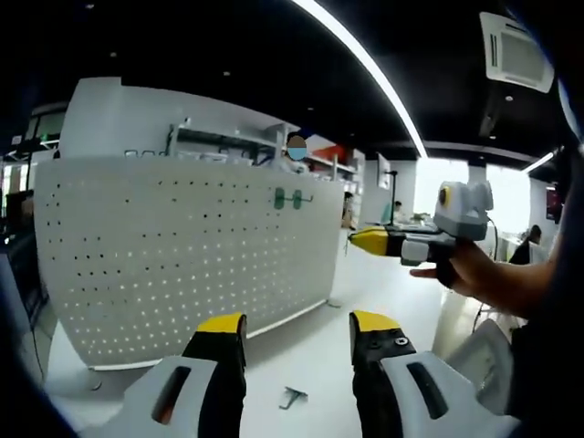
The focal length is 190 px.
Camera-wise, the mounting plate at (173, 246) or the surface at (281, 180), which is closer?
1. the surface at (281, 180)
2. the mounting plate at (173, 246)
2.
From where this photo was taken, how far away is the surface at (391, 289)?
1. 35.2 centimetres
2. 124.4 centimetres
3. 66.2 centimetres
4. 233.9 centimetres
3.
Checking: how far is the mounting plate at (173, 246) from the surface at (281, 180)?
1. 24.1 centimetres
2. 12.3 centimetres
1.
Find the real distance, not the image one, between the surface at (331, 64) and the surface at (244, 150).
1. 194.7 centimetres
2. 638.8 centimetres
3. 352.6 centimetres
1.
